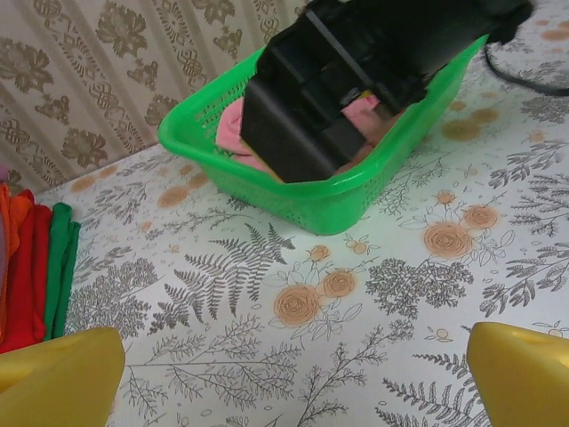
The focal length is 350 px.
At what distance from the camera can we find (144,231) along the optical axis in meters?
0.413

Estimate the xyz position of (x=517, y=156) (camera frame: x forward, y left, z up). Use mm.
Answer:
(364, -244, 61)

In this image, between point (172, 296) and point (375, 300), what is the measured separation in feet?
0.627

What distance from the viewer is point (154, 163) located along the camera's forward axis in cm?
52.0

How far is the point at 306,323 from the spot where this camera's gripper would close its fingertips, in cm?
20.0

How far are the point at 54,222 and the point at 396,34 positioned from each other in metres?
0.437

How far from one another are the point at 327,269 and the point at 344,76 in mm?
202

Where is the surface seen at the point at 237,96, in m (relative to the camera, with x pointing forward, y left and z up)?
(0.449, 0.065, 0.153)

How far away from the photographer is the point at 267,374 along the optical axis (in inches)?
10.37

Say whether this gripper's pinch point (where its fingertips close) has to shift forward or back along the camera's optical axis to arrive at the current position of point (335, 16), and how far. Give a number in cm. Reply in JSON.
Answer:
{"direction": "forward", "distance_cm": 5.2}

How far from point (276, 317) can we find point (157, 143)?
1.398 feet

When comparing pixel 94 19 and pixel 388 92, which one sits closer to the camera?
pixel 388 92

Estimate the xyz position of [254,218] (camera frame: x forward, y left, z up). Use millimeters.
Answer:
(386, 37, -5)

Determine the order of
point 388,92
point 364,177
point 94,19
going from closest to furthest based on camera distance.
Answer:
point 388,92, point 364,177, point 94,19

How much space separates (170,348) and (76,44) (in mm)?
439

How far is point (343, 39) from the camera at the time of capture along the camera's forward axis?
0.483 feet

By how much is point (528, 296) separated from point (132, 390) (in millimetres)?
319

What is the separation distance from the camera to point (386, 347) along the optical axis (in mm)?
257

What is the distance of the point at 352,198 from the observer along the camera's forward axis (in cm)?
29.7

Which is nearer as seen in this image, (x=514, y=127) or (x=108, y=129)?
(x=514, y=127)

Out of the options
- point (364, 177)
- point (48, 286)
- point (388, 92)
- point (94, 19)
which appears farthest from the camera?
point (94, 19)

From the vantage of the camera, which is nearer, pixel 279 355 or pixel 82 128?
pixel 279 355

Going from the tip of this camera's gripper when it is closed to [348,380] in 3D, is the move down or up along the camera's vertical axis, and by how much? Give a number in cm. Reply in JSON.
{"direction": "down", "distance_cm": 8.5}

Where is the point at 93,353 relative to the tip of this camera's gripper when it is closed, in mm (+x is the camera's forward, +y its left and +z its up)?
(-11, 49, 1)

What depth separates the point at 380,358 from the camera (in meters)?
0.253

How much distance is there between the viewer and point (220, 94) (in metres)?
0.431

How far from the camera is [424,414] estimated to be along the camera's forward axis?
8.76 inches
